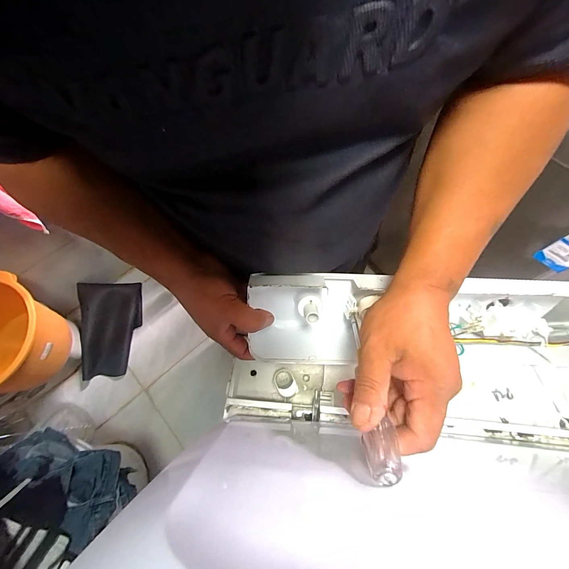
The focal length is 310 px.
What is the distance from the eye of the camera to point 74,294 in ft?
3.733

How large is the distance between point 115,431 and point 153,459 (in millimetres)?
174

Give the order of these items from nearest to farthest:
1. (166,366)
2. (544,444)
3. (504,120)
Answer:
1. (504,120)
2. (544,444)
3. (166,366)

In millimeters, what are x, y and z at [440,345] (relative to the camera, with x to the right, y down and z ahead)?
(116, 46, 227)

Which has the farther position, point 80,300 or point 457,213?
point 80,300

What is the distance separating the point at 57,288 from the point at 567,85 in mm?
1329

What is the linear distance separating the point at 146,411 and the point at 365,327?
1120 mm

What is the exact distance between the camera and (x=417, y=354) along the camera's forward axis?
221 millimetres

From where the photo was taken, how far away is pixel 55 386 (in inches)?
42.43

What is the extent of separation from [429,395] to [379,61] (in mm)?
210

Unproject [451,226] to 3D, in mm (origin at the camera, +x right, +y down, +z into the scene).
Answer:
(136, -47, 248)

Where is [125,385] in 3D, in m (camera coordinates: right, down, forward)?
(-0.600, 0.378, 1.149)

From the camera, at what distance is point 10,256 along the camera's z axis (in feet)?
2.769

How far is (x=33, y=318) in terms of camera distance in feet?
2.684

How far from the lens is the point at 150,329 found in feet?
4.128

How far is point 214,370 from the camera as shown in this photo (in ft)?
3.864

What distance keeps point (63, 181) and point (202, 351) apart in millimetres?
999

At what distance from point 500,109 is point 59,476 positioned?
2.846 ft

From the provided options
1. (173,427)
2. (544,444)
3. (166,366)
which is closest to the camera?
(544,444)

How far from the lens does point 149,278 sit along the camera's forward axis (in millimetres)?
1343

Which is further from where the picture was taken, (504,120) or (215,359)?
(215,359)

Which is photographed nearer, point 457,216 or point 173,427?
point 457,216

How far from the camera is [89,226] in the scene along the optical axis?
1.020 feet
